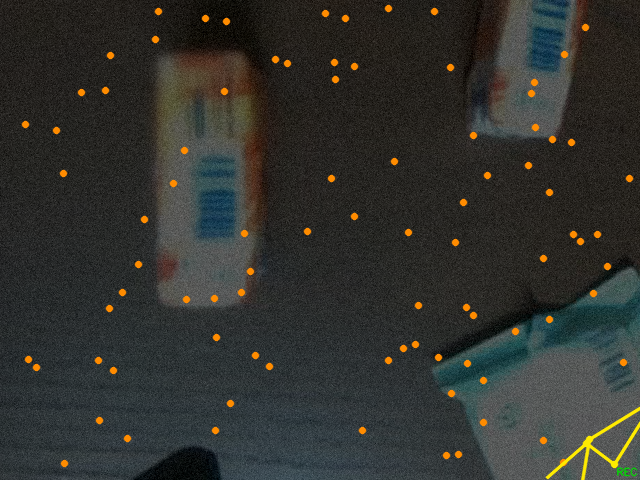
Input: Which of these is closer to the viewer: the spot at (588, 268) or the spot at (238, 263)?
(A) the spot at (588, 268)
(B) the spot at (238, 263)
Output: (B)
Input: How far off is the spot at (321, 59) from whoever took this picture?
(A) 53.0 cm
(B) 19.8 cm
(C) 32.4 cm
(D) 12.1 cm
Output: (C)
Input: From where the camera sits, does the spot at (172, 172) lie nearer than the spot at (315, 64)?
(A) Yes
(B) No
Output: (A)
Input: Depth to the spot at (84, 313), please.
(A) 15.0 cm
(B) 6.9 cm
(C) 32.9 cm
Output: (C)
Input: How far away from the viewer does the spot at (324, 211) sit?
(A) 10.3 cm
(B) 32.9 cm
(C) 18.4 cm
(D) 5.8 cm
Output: (B)
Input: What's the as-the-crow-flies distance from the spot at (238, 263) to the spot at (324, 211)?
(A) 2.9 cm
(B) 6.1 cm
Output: (B)
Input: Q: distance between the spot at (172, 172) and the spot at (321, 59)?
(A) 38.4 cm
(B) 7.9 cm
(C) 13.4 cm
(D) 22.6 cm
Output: (B)
